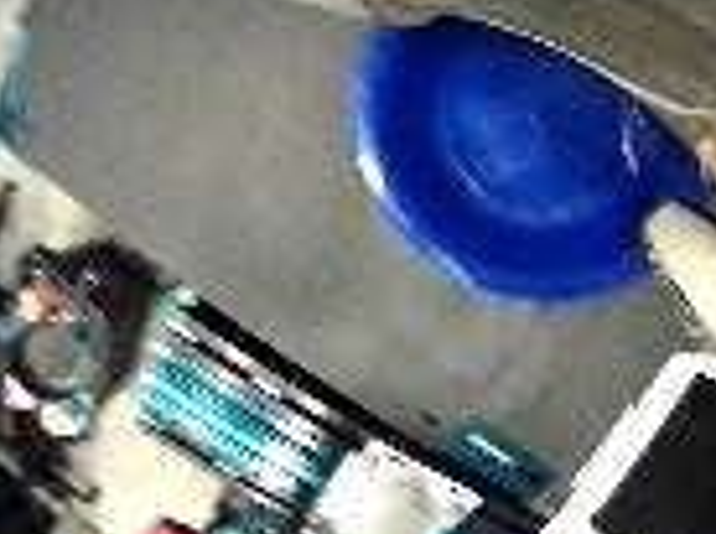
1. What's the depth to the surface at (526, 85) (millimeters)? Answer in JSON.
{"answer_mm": 197}
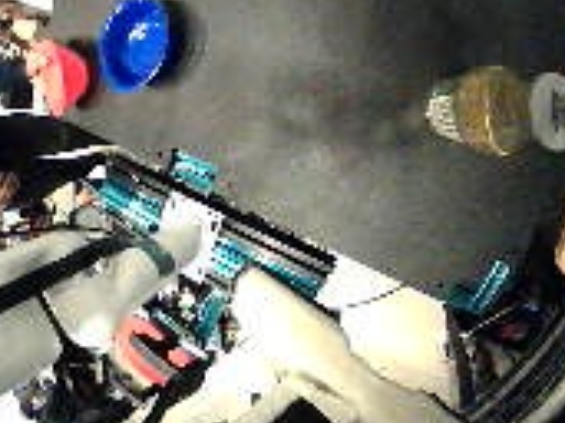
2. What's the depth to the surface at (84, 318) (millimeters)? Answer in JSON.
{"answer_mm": 260}
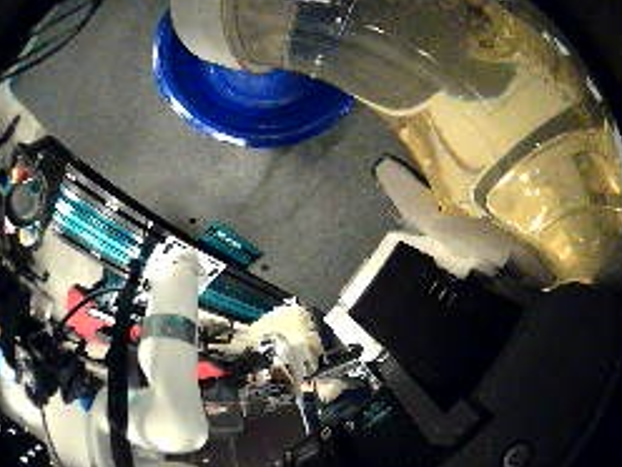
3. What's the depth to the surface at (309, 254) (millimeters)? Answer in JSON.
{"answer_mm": 305}
